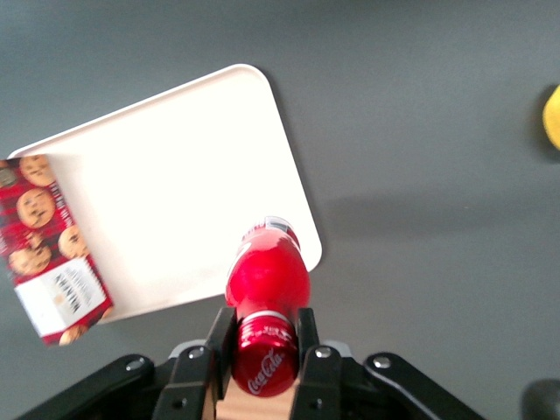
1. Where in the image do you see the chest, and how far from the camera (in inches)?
not in view
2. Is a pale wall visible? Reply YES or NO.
NO
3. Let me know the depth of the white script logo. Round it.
5 in
